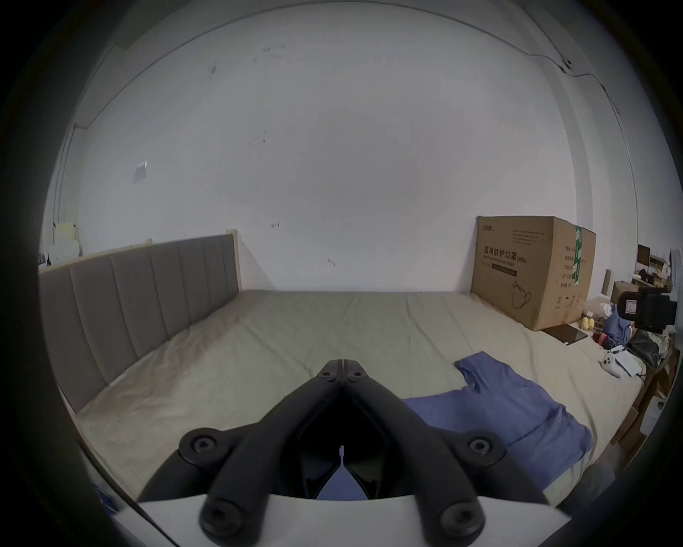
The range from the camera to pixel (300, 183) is 105.8 cm.
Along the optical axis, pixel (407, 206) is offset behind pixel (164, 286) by 52.5 cm.
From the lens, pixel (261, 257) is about 115.5 cm away.
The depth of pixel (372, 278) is 117.1 cm.
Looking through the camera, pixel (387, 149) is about 99.7 cm away.
